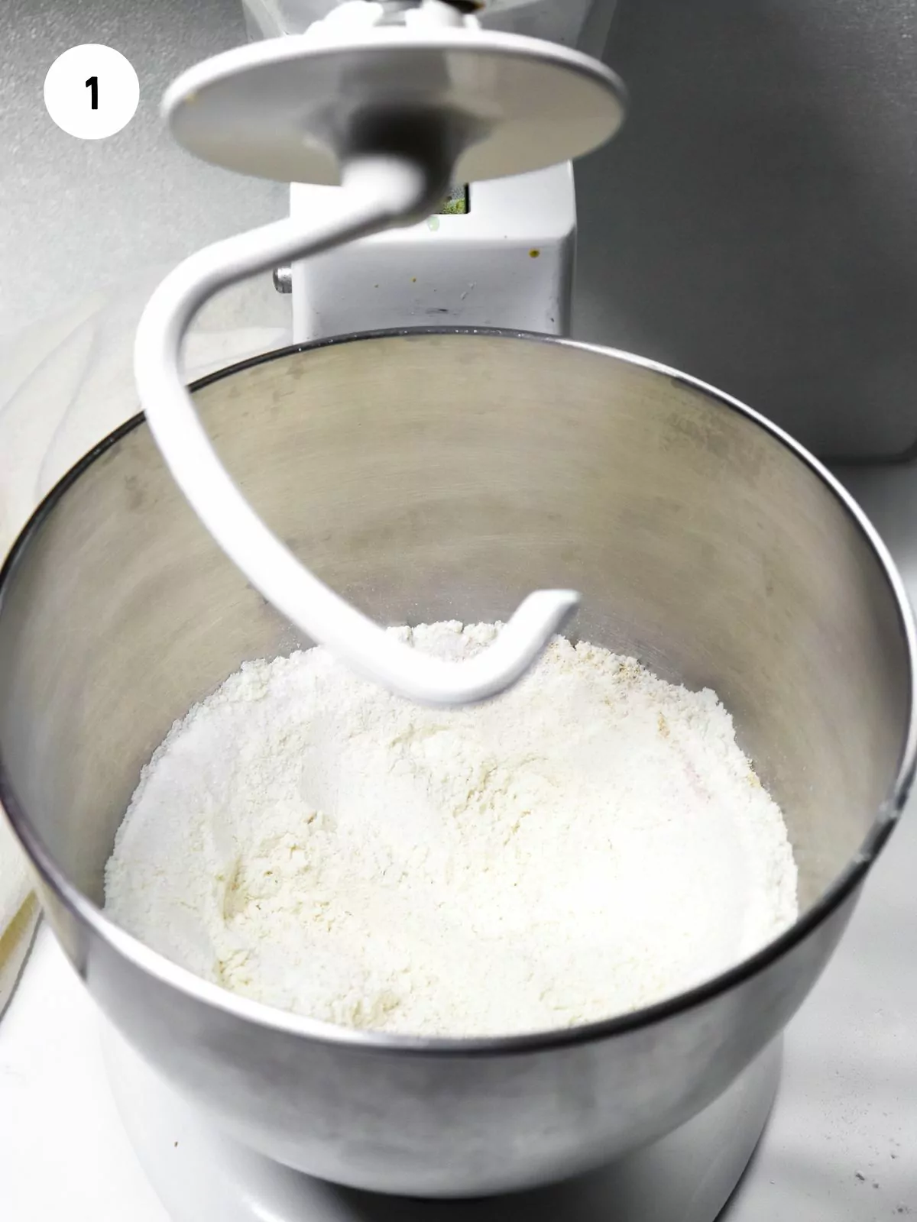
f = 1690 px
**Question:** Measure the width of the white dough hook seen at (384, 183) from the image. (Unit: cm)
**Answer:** 9.1cm

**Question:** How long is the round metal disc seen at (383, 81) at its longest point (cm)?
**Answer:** 9.4cm

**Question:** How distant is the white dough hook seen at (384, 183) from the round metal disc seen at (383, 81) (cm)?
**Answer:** 2.4cm

